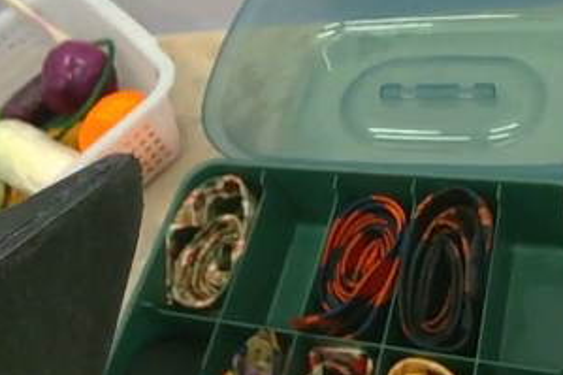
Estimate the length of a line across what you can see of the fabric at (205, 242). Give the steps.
Actual size ≈ 10.0 cm
Opposite edges: (184, 307), (227, 176)
Apparent size = √((227 − 184)² + (307 − 176)²) = 138 px
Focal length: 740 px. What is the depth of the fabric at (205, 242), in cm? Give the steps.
Depth = focal length × actual size ÷ apparent size = 740 × 10.0 ÷ 138 = 53.6 cm
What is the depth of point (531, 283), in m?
0.520
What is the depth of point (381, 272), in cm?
48.5
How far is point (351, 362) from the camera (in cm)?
45.4
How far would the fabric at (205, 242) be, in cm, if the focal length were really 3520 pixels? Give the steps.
Depth = focal length × actual size ÷ apparent size = 3520 × 10.0 ÷ 138 = 255.1 cm
